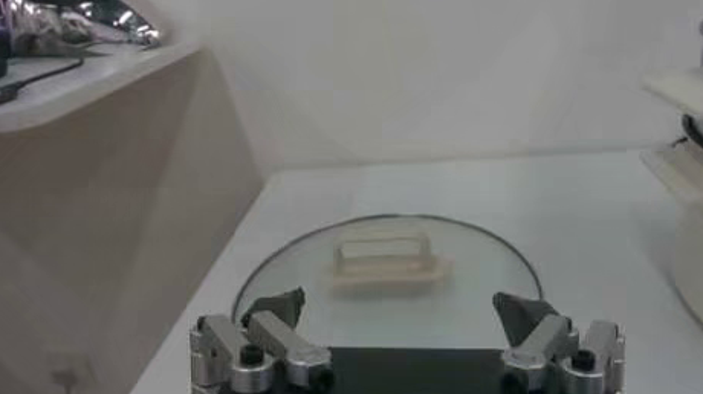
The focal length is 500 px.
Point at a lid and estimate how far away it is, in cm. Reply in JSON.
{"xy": [401, 278], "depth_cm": 44.4}
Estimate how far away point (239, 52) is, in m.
0.712
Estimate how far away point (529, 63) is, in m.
0.677
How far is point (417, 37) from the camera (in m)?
0.677
